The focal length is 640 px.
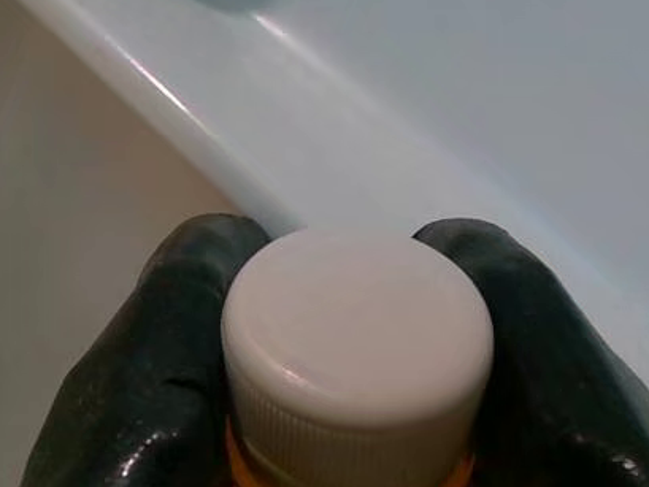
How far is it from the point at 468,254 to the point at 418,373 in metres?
0.02

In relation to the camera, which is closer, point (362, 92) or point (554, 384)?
point (554, 384)

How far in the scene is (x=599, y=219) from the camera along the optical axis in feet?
0.44

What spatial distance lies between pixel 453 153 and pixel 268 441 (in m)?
0.10

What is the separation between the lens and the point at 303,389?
0.06 meters

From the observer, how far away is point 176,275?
0.239 ft

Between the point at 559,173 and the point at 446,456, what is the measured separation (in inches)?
3.34

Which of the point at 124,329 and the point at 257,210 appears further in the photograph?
the point at 257,210

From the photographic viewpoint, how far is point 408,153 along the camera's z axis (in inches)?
5.84

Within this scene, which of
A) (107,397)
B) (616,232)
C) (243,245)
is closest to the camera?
(107,397)

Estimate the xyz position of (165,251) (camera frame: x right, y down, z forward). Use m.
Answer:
(-0.020, 0.001, 0.079)

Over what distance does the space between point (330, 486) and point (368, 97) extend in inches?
4.17

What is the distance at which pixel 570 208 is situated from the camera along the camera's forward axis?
0.14 meters

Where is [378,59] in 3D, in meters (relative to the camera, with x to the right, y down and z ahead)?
(0.012, -0.043, 0.150)

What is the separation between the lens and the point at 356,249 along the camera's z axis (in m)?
0.07

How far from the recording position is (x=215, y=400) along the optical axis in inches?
2.51

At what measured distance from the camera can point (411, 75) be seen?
146 millimetres
